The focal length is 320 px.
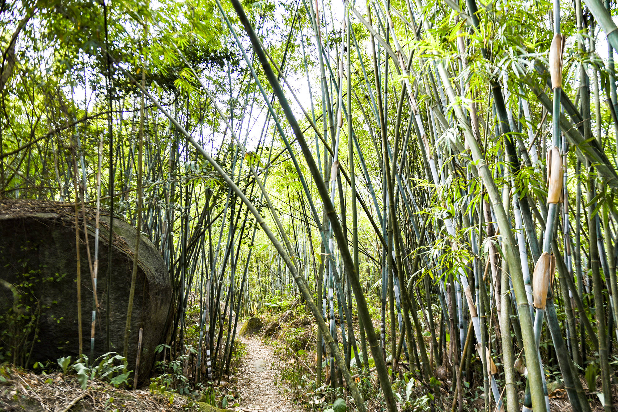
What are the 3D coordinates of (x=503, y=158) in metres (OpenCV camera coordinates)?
(0.73, -0.18, 1.22)

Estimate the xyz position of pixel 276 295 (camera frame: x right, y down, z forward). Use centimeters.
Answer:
(-84, 232, 841)

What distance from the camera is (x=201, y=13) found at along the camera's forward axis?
7.61 ft

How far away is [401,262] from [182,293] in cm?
241

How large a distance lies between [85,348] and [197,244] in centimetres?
160

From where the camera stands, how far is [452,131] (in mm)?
1143

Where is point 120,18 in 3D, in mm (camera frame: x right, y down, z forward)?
(-1181, -1178, 2039)

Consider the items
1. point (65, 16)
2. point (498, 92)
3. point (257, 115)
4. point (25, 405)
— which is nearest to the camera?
point (498, 92)

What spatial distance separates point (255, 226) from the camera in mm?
2785

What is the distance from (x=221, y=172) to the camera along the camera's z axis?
3.53 ft

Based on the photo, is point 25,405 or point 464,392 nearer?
point 25,405

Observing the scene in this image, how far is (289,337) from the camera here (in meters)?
4.62

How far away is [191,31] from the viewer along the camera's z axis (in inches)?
88.7

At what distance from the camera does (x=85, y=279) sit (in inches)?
96.6

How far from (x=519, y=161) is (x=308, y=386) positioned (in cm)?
245

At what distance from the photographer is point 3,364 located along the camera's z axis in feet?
5.49

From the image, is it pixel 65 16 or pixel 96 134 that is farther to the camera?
pixel 96 134

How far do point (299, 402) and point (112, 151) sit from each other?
2.25 metres

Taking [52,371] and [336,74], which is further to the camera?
[336,74]

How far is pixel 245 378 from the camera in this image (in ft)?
11.5

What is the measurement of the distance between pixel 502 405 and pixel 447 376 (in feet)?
3.66

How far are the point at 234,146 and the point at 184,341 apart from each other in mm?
2119

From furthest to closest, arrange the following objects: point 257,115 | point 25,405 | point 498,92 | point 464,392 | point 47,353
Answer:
1. point 257,115
2. point 47,353
3. point 464,392
4. point 25,405
5. point 498,92
